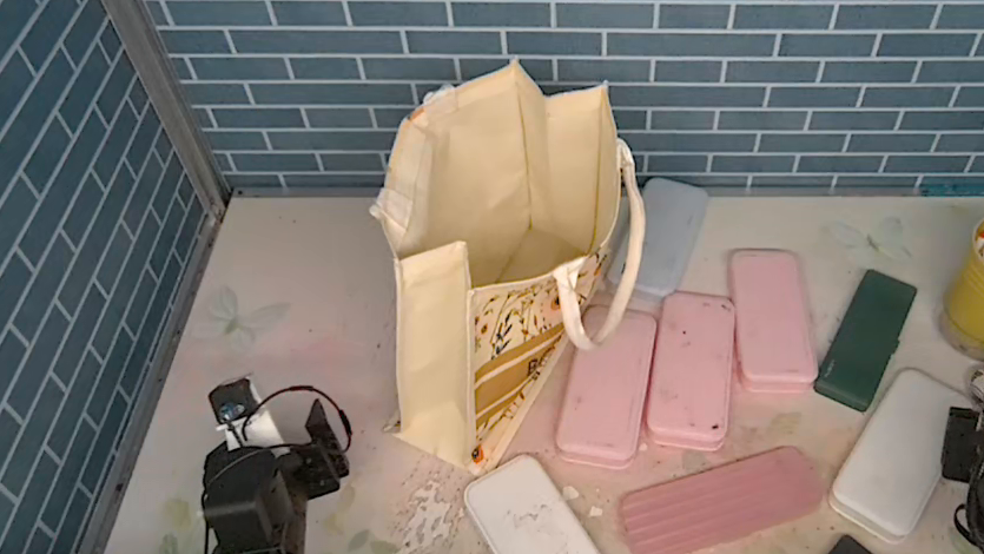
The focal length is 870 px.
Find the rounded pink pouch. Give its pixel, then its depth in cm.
(692, 509), 92.5 cm
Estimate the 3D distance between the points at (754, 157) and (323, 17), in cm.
60.0
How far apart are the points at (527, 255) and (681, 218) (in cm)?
21.4
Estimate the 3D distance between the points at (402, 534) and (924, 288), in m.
0.715
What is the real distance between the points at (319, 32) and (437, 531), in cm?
61.4
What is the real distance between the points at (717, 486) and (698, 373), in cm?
13.8
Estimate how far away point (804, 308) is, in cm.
108.4
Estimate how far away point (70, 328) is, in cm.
93.2
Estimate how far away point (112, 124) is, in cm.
102.0
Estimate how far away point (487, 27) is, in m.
1.064
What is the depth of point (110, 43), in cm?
101.9
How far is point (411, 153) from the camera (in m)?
0.893
